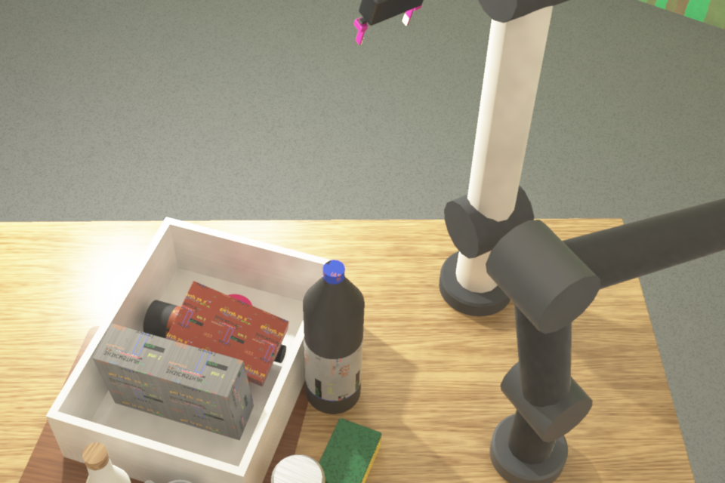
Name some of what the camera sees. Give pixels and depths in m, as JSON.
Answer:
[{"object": "box", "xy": [175, 380], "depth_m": 1.384}]

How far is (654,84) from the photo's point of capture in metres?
3.028

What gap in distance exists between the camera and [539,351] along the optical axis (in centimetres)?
117.8

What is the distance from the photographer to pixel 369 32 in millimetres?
3158

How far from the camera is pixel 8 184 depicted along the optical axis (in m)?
2.679

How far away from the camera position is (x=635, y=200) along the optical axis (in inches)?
106.36

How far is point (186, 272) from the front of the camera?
1.703 m

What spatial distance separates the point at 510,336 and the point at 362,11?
1.944 feet

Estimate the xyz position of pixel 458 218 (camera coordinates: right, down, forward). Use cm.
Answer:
(15.2, -3.6, 153.9)

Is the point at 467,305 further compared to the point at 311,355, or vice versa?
the point at 467,305

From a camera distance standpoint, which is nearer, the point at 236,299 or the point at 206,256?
the point at 236,299

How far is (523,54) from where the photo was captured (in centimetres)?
127.6

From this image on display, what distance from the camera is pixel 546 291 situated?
1041mm

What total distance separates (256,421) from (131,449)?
8.45 inches

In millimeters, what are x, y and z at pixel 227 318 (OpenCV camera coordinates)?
(-206, 117, 1489)

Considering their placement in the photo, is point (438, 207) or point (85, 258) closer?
point (85, 258)

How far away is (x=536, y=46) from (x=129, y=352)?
2.345 ft

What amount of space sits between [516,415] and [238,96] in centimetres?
178.2
